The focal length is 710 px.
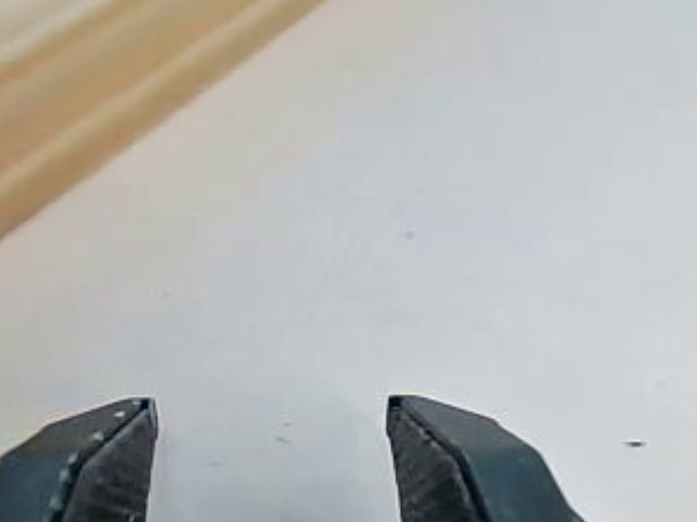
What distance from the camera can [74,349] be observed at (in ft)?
0.375

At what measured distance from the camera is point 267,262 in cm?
13.0

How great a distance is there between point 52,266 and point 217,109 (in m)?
0.051

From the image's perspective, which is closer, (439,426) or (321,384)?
(439,426)

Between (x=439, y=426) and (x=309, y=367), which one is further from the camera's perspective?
(x=309, y=367)

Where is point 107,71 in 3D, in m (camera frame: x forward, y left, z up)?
(0.138, 0.045, 0.035)

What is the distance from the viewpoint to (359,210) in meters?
0.141

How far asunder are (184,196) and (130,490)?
67 mm

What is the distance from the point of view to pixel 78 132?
0.136 meters

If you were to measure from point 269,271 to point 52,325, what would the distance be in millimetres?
39

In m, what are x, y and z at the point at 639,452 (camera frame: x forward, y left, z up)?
(0.115, -0.045, -0.030)

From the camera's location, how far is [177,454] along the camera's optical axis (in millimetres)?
104

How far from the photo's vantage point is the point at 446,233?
0.458 ft

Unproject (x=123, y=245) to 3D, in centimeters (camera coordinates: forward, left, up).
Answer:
(13.0, 4.1, 0.3)

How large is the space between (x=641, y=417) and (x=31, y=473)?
95mm

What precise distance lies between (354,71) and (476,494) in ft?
0.386

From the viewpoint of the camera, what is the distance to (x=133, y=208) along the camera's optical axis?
0.136 metres

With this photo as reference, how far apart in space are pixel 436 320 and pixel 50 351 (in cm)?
6.6

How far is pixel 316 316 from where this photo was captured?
12.4 cm

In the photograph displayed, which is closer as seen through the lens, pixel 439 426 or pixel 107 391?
pixel 439 426

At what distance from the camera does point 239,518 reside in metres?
0.099
